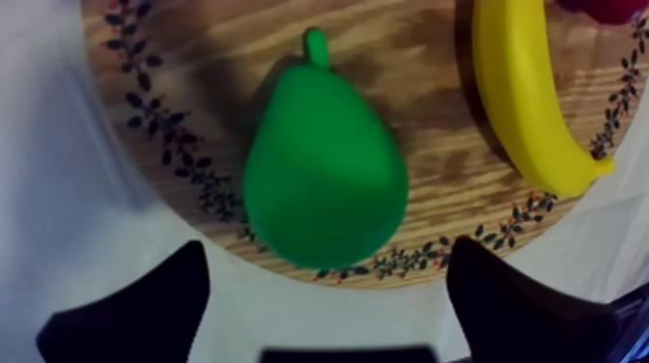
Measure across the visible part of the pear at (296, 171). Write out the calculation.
Actual size ~ 6.9 cm
Opposite edges: (245, 205), (378, 117)
Size in pixels = sqrt((378 - 245)**2 + (205 - 117)**2) = 159 px
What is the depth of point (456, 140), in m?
0.190
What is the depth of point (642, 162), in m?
0.233
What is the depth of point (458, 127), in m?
0.187
